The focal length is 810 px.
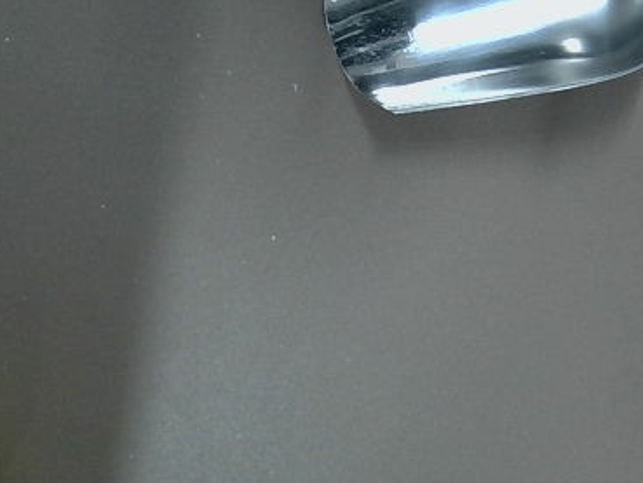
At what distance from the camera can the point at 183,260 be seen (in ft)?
1.111

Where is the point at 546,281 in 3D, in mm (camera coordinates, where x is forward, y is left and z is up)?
(343, -97, -17)

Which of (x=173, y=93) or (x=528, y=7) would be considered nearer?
(x=528, y=7)

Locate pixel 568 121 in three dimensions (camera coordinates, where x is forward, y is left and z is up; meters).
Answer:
(0.335, -0.105, 0.051)

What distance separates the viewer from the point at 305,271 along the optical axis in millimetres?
340

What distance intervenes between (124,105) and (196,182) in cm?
4.2

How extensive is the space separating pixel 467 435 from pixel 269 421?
87 millimetres

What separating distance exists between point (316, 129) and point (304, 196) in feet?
0.092

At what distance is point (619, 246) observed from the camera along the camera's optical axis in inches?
13.48

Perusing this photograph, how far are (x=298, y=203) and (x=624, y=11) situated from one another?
0.487 feet

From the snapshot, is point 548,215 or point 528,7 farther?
point 548,215

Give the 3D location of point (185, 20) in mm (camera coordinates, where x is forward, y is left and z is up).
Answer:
(327, 55, 89)

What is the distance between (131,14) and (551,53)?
6.57 inches

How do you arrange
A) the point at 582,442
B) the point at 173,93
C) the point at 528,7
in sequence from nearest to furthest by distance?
the point at 528,7
the point at 173,93
the point at 582,442

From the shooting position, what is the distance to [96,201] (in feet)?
1.099

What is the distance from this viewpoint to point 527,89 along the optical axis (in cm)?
30.7

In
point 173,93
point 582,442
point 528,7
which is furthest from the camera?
point 582,442

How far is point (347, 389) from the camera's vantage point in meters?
0.347

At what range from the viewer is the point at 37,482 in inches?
13.72

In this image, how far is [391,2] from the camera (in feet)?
1.027

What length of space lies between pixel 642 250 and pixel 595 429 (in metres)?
0.082

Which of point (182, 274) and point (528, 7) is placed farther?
point (182, 274)

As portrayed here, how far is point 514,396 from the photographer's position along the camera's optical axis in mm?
349
